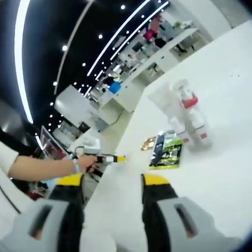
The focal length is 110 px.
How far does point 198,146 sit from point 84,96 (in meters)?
4.843

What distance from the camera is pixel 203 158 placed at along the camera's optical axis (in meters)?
0.216

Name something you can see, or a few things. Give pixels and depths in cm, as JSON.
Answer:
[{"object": "green packet", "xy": [168, 150], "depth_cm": 33.5}]

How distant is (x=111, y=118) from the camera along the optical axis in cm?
372.6

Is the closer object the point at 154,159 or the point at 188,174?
the point at 188,174

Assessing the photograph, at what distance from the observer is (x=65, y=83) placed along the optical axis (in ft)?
13.162

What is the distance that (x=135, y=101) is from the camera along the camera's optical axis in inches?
112.41

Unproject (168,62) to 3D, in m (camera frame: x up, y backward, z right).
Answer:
(1.181, -1.776, 0.835)

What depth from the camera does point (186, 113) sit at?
214 mm

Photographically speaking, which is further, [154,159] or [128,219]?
[154,159]

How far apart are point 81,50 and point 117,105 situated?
8.059 feet

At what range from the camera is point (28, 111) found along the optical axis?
2.335 metres

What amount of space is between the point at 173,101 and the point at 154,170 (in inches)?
8.52

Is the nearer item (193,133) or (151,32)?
(193,133)

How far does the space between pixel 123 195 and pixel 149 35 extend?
509.9cm

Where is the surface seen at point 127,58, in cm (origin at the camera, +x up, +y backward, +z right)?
(335.9, -487.8, 16.4)

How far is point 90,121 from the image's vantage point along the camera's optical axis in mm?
4369

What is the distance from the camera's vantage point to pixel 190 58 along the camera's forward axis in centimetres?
65.9
